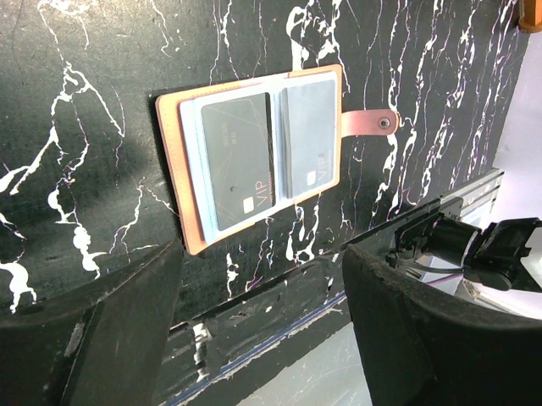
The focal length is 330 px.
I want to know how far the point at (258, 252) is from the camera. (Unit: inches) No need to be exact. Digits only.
11
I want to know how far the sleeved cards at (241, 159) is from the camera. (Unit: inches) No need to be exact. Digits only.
9
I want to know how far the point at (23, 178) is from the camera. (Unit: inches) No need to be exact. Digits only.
6
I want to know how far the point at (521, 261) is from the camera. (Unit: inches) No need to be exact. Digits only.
15
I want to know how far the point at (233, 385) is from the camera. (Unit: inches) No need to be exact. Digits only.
12
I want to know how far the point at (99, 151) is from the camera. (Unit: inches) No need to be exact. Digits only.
7
